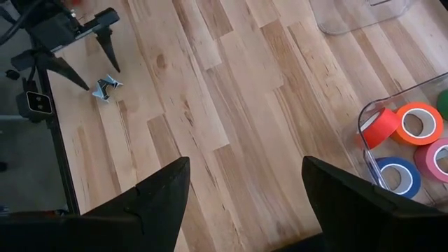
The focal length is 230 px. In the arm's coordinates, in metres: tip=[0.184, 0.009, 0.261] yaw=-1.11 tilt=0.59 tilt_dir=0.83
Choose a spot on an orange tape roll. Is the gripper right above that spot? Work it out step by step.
Orange tape roll: at (418, 109)
Spot straight below the gripper: (273, 167)
Gap right in the image ≈ 0.208 m
Gap up in the image ≈ 0.082 m
Image right, in the arm's axes = (cos(yaw), sin(yaw)) = (cos(-1.11), sin(-1.11)) = (0.445, -0.896)
Image up, in the arm's axes = (-sin(yaw), cos(yaw)) = (0.896, 0.445)
Move = gap right × image right + gap up × image up = 0.208 × (0.445, -0.896) + 0.082 × (0.896, 0.445) = (0.166, -0.150) m
New position = tip + move = (0.184, 0.009) + (0.166, -0.150) = (0.350, -0.141) m
Length of the move = √(0.166² + (-0.150)²) = 0.224 m
Lined up (within 0.02 m)? 0.224 ≥ 0.02, so no
